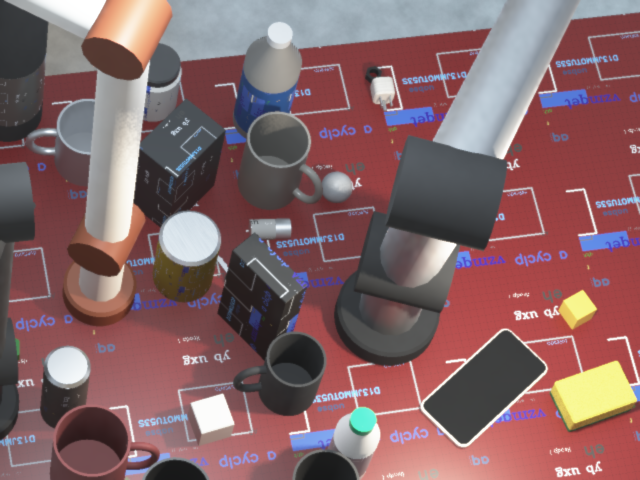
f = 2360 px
the sponge at pixel (593, 396) depth value - 2.9m
Distance (the box at pixel (177, 163), the sponge at pixel (593, 396)) - 0.6m
the charger at pixel (382, 91) z-depth - 3.0m
sensor-to-mug at pixel (287, 374) distance - 2.9m
